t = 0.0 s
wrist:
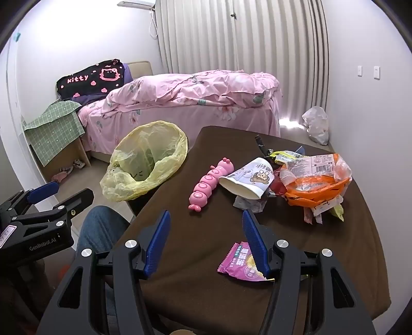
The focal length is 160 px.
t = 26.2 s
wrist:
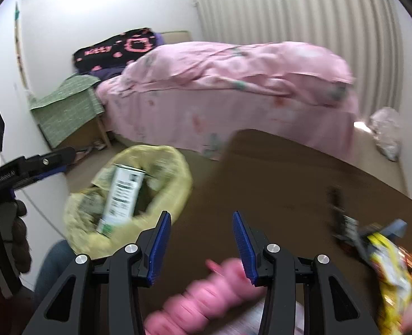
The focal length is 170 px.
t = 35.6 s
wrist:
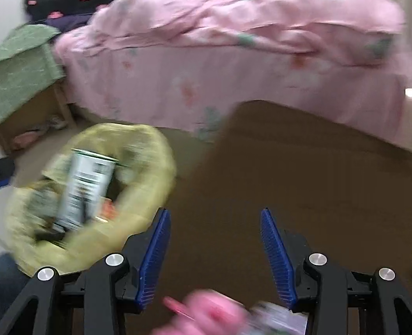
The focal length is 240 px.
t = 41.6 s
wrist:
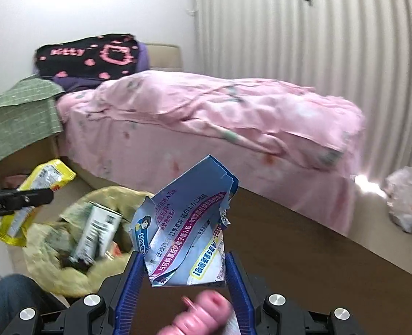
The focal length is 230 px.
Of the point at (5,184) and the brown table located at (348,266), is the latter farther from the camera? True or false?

False.

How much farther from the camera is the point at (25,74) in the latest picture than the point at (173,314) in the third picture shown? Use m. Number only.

1.169

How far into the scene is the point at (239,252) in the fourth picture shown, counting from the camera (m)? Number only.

0.314

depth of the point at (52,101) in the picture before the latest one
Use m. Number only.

1.562

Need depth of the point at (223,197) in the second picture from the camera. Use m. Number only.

0.231

